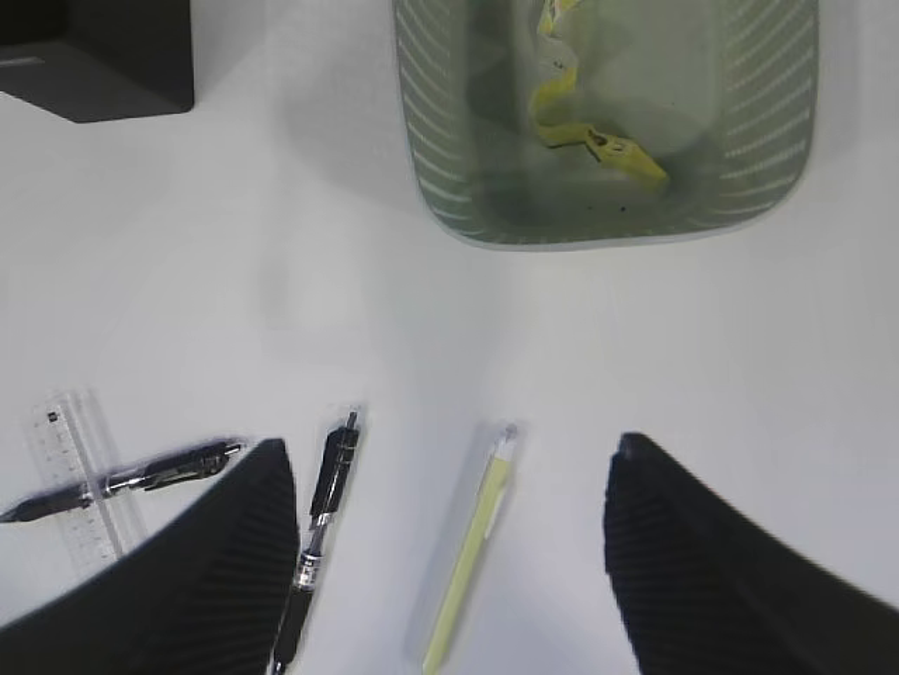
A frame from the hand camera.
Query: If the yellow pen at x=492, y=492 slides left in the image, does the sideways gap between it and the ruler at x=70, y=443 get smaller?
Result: yes
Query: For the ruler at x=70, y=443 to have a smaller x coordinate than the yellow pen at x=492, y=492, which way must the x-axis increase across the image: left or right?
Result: right
